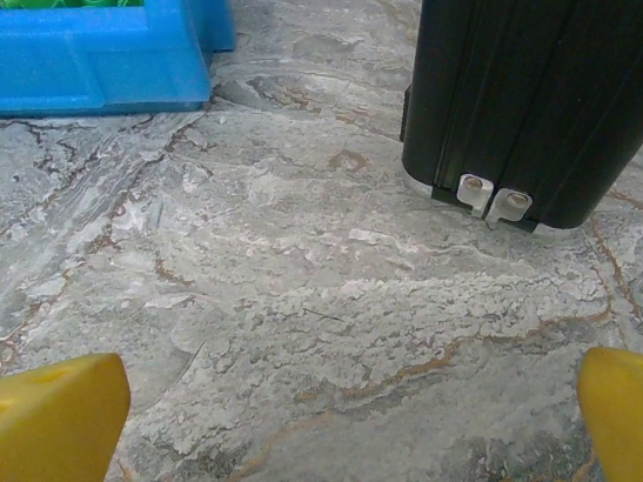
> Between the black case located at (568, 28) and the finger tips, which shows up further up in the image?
the black case located at (568, 28)
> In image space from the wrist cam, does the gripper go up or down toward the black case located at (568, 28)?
up
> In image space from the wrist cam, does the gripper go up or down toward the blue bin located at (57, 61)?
up
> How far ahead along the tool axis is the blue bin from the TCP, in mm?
98
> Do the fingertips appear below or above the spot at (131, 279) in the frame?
below
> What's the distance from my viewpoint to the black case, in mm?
96
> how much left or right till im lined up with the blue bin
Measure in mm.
left by 105
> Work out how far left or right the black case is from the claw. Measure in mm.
right by 45
